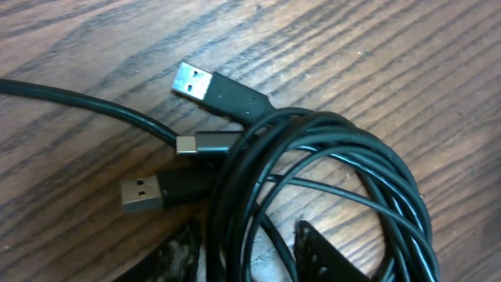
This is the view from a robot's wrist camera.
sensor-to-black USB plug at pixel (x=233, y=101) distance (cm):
10
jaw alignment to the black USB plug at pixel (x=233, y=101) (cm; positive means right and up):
(-1, 4)
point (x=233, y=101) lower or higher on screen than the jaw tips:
higher
